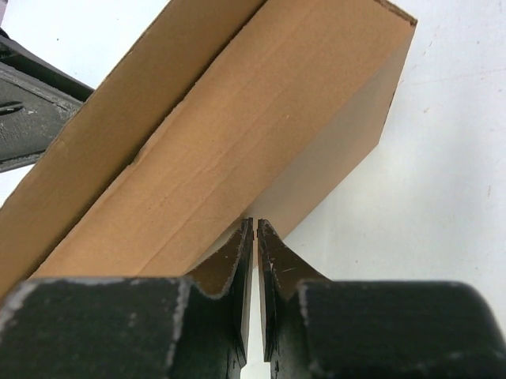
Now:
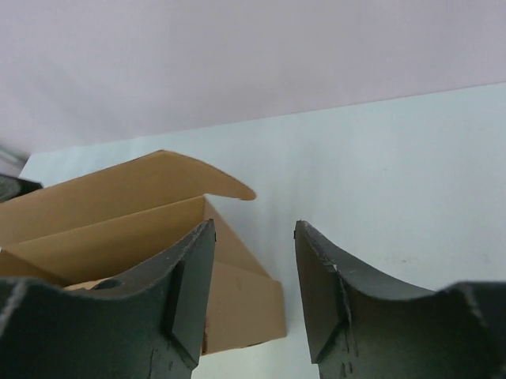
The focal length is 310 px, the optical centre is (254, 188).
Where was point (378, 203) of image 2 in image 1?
out of view
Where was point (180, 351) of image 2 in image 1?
on the gripper
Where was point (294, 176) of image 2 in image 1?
out of view
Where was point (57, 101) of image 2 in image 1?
out of view
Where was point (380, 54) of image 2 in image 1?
out of view
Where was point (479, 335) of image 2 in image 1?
on the gripper
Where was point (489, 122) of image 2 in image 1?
out of view
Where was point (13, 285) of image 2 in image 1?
on the gripper
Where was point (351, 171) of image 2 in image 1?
out of view
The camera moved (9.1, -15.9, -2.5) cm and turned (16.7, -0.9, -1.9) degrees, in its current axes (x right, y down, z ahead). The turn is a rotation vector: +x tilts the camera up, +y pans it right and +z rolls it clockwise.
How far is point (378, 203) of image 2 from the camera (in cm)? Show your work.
In image 1: out of view, so can't triangulate
Depth ≈ 39.2 cm
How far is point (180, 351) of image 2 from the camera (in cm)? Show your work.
In image 1: it moves with the camera, so can't triangulate
Depth ≈ 8.5 cm
